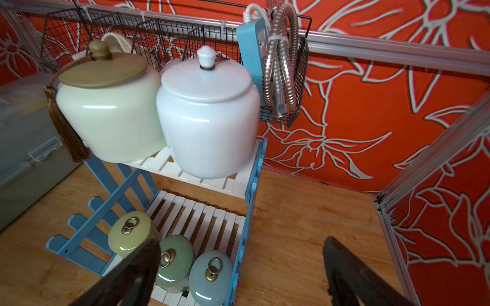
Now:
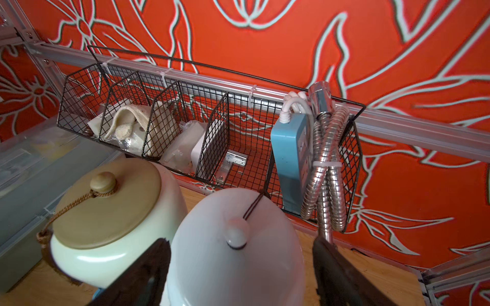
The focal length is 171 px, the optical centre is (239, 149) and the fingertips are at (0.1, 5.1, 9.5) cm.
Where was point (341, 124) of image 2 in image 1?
[287, 12]
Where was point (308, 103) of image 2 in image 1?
[266, 12]
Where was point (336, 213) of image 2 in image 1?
[286, 85]
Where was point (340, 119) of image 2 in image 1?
[287, 7]
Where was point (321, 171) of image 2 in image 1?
[273, 44]
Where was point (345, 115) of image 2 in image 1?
[291, 7]
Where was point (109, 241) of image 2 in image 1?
[109, 84]
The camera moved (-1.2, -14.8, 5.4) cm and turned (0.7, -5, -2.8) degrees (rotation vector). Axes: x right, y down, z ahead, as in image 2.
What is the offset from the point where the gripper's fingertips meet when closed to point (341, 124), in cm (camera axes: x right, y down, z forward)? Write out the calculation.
Match in image 1: (287, 12)
Lens distortion: small, but non-square pixels can throw off triangulation
Depth by eye ≈ 17.8 cm
Right of the camera ≈ 10.6 cm
Down from the camera ≈ -2.4 cm
Offset = (right, down, depth) − fingertips = (10.6, -2.4, 17.8) − (0.1, 5.1, 9.5) = (10.5, -7.5, 8.3) cm
If I closed now, would that point be between the fingertips? no
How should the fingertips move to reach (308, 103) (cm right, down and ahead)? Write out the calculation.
Match in image 1: (266, 12)
Lens distortion: small, but non-square pixels can throw off triangulation
Depth by eye ≈ 23.3 cm
Right of the camera ≈ 9.4 cm
Down from the camera ≈ -5.8 cm
Offset = (right, down, depth) − fingertips = (9.4, -5.8, 23.3) − (0.1, 5.1, 9.5) = (9.3, -10.9, 13.8) cm
If I closed now, would that point be between the fingertips? no
